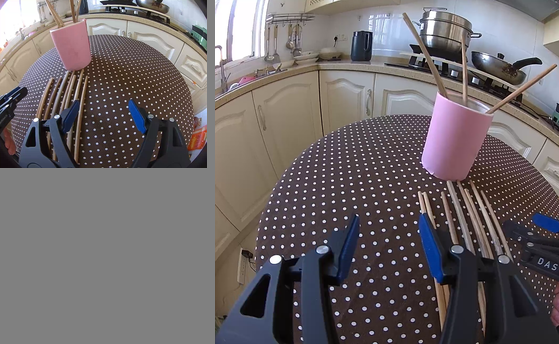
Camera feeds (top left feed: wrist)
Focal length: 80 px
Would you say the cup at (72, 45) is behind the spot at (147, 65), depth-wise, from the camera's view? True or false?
false
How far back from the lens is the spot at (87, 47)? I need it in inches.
6.9in
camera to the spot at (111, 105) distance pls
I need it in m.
0.132m
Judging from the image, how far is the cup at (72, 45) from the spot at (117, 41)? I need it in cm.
19.6cm
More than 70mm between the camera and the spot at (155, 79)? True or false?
true
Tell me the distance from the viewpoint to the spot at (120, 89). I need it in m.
0.151m
